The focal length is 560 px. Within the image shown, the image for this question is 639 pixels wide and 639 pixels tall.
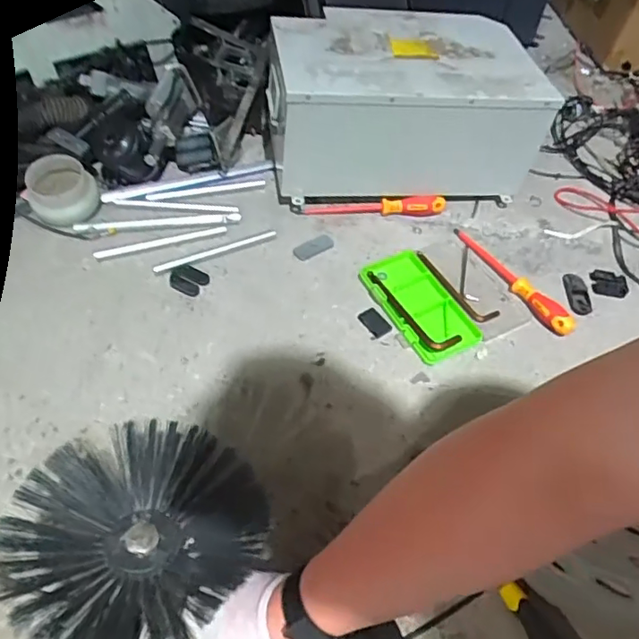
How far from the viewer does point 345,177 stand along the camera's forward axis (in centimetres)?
103.1

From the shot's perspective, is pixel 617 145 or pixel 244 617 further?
pixel 617 145

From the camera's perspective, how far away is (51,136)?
88.6 cm

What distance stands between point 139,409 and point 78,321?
16.7 cm

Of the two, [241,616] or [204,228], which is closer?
[241,616]

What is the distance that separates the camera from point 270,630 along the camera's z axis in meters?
0.408

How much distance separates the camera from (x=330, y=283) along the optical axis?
853 millimetres

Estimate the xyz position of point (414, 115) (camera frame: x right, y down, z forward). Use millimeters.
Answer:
(145, -310, 850)

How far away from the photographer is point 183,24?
988mm

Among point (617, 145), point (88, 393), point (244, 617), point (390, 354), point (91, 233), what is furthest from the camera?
point (617, 145)

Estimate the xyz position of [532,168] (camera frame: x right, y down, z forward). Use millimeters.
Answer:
(405, -288, 1068)

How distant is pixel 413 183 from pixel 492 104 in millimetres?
254

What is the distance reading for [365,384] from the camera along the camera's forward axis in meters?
0.751

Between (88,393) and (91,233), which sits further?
(91,233)

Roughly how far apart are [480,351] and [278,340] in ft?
0.932

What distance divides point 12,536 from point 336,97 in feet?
2.128

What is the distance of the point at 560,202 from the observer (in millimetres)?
1034

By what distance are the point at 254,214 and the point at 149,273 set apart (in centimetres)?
20.2

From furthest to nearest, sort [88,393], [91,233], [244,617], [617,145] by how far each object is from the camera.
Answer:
[617,145] → [91,233] → [88,393] → [244,617]

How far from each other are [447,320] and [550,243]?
0.294 m

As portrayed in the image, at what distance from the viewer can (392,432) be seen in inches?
27.30

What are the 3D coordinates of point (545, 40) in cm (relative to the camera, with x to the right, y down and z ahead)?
(56.0, -69.1, 138.8)

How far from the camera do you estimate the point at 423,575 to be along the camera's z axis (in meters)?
0.359
